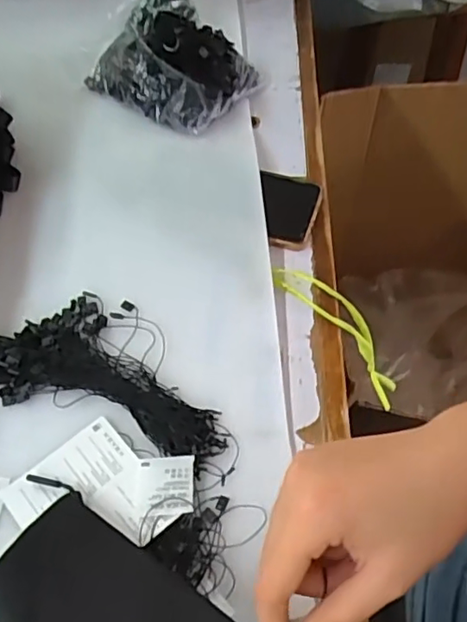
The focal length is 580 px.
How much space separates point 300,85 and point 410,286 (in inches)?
25.93

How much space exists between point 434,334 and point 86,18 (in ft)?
2.81

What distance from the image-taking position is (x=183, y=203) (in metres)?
0.55

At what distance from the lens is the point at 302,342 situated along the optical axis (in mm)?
478

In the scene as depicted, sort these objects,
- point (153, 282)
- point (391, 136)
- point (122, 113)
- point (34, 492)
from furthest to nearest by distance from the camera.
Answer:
point (391, 136) → point (122, 113) → point (153, 282) → point (34, 492)

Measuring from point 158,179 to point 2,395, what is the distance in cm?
24.8

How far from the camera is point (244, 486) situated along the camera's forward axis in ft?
1.34

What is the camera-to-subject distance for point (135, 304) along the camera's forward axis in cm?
49.6

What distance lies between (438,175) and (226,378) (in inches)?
30.30

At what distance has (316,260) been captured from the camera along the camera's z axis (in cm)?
52.8

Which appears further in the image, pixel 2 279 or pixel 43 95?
pixel 43 95

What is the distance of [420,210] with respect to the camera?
1.11m

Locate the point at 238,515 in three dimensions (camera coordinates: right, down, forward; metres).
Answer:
(0.004, 0.143, 0.396)

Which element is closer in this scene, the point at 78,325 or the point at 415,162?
the point at 78,325

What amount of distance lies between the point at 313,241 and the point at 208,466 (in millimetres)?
231

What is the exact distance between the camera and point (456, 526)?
0.793 feet

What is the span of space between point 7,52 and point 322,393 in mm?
513

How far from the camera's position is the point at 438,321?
121.3 centimetres

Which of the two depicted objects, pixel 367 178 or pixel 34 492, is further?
pixel 367 178

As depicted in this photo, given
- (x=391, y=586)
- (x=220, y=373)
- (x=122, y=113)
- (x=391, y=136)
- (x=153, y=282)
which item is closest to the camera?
(x=391, y=586)

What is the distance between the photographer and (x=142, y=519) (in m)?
0.39

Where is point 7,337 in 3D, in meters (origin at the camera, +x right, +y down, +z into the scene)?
(-0.186, 0.023, 0.483)

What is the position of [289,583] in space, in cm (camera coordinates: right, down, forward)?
(2.4, 11.7, 24.0)
